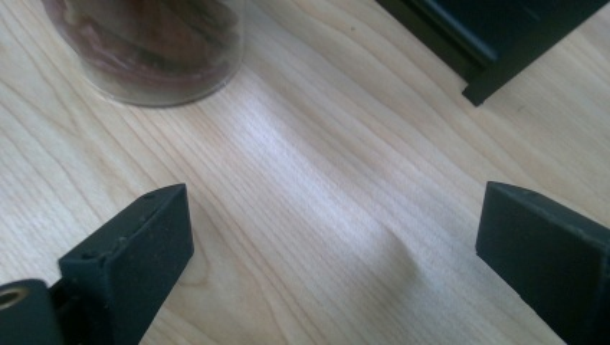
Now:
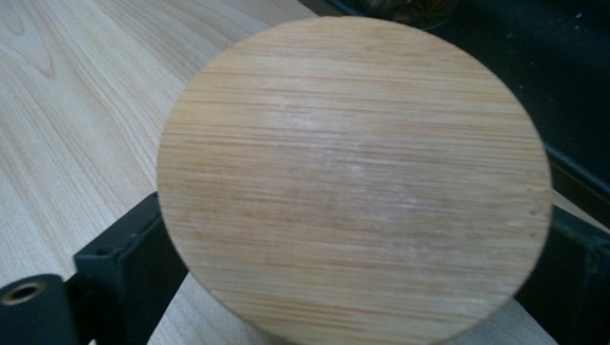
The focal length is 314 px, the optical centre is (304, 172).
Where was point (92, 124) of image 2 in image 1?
out of view
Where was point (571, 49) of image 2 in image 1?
out of view
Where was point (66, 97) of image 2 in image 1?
out of view
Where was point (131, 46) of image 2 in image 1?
out of view
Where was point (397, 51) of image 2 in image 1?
out of view
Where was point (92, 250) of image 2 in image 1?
on the gripper
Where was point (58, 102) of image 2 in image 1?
out of view
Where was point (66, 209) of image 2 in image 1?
out of view
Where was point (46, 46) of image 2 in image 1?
out of view
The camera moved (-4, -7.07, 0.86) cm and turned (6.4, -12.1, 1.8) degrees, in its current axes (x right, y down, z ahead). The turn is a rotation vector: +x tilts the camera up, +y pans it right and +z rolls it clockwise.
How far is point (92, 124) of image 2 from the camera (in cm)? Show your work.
Same point in image 1: out of view, so can't triangulate
Estimated depth ≈ 16.2 cm
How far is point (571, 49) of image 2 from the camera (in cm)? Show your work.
Same point in image 1: out of view, so can't triangulate
Estimated depth ≈ 16.6 cm
